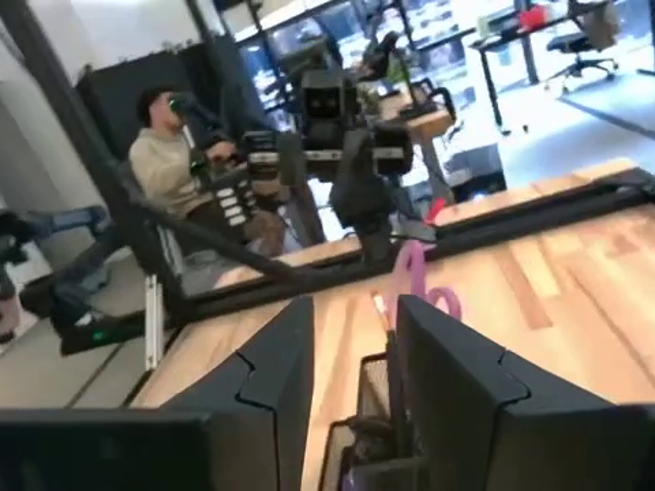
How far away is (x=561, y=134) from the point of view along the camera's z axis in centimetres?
332.8

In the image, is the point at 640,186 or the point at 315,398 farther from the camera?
the point at 640,186

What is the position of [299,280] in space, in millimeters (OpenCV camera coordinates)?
(-44, 54, 698)

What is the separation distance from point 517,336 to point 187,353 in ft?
1.521

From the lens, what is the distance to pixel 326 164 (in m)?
0.503

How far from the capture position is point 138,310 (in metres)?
0.830

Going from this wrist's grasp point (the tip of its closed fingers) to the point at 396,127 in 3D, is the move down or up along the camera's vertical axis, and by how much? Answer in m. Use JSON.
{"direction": "up", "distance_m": 0.150}

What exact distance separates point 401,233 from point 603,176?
31.0 cm

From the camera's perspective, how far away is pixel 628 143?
9.186 feet

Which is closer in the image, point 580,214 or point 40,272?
point 580,214

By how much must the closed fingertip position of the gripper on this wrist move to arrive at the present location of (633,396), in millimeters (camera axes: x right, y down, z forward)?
(233, 101, 242)

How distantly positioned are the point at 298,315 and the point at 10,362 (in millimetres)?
3744

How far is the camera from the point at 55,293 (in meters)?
0.769

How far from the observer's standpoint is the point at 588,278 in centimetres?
49.6

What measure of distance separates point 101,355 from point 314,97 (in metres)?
0.599

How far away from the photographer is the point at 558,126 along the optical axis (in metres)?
3.489

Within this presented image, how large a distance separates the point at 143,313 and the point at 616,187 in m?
0.796

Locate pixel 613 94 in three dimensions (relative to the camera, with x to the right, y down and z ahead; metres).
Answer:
(2.362, -1.246, 3.664)

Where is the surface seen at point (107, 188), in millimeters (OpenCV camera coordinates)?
(-332, -85, 661)

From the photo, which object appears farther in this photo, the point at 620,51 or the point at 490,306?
the point at 620,51

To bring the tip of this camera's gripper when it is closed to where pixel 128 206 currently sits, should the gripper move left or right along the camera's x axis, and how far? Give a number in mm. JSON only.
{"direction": "left", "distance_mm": 314}

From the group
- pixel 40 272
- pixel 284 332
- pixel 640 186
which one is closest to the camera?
pixel 284 332

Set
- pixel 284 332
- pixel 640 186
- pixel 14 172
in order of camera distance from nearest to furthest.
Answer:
pixel 284 332 < pixel 640 186 < pixel 14 172

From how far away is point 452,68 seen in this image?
387.7 cm

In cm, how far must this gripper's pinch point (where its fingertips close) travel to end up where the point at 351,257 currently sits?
60.6

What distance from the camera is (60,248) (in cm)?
82.8

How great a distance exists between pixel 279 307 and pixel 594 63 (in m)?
4.327
